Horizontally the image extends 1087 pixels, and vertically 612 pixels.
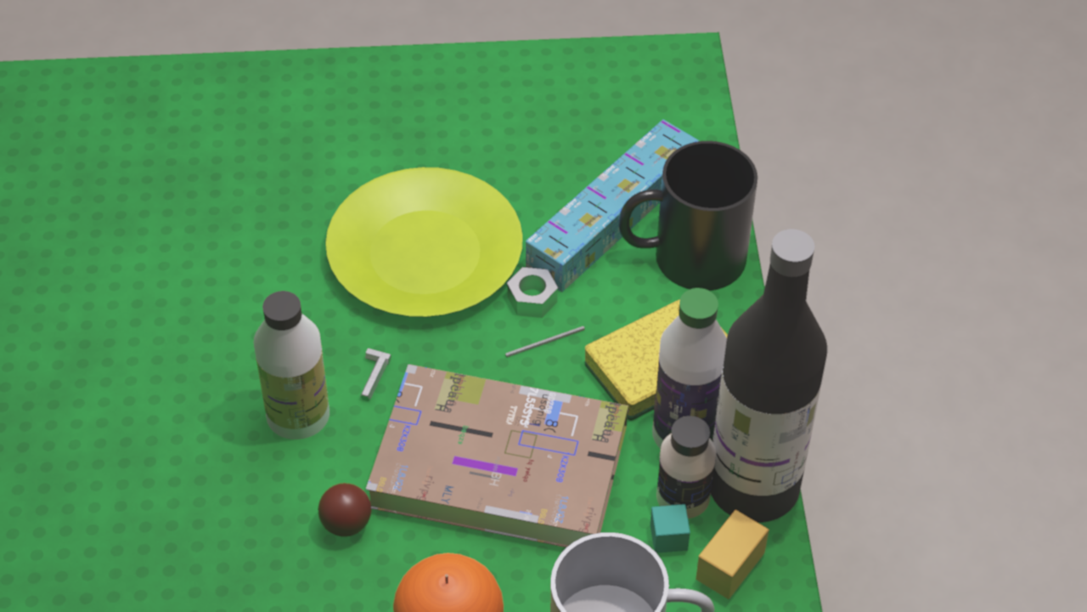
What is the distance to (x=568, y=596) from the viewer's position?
1.543m

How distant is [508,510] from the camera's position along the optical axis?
156.9cm

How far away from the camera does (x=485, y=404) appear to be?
1634mm

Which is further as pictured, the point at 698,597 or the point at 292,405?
the point at 292,405

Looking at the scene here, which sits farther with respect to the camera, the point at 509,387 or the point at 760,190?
the point at 760,190

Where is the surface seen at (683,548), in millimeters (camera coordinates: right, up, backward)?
(112, -194, -1576)

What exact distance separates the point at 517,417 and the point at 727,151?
305 millimetres

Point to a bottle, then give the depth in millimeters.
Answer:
(686, 467), 1546 millimeters

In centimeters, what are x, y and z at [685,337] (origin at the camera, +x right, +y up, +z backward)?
(11.1, -2.5, -153.0)

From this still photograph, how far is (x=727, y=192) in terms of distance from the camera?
1.755 metres

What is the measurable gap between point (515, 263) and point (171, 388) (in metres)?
0.319

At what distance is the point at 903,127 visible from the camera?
9.593ft

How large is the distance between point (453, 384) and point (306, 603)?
0.739 feet

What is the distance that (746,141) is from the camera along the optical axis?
2904mm

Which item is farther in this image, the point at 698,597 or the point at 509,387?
the point at 509,387

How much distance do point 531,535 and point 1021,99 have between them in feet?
5.376

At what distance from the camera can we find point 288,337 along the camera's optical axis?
1.555 metres

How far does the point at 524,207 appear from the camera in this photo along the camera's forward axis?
1.809m
